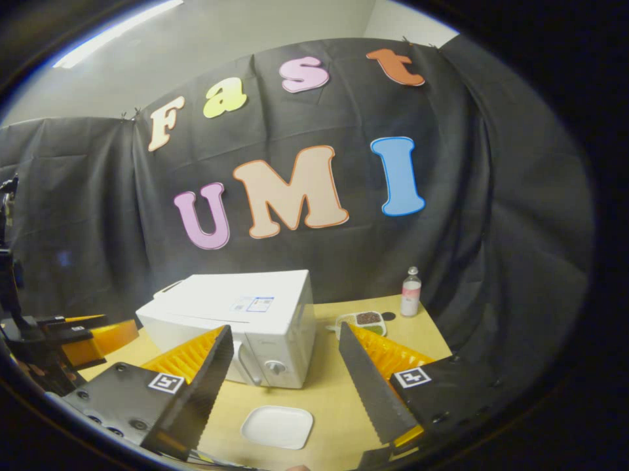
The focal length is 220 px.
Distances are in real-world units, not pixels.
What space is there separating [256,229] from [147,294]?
97.9 cm

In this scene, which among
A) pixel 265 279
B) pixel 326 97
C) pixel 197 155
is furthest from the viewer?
pixel 197 155

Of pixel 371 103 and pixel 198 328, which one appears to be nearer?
pixel 198 328

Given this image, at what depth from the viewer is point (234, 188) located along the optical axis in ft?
2.333

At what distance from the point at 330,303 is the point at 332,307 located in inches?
1.08

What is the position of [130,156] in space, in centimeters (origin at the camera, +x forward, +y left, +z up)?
(86.8, 116.1, 61.4)

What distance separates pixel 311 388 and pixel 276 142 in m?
0.854

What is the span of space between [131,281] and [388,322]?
135.8 cm

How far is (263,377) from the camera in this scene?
34.9cm

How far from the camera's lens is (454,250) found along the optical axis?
0.683 metres

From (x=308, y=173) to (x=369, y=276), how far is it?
46.2cm

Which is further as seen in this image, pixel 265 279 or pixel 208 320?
pixel 265 279

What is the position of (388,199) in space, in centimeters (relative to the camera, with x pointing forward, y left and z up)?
(66.9, -25.2, 13.5)

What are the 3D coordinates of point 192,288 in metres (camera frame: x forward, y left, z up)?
(0.509, 0.347, -0.176)

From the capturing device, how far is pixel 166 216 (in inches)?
32.29

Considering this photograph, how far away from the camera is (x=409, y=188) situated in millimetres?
651

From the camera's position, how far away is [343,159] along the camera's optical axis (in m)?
0.650

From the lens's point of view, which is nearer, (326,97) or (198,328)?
(198,328)

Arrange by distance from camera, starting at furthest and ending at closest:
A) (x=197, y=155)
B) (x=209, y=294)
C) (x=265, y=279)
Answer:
(x=197, y=155)
(x=265, y=279)
(x=209, y=294)

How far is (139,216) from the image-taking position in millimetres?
946

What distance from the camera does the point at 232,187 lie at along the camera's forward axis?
0.711 meters

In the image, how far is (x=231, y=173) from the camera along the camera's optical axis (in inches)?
27.70

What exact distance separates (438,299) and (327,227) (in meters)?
0.596
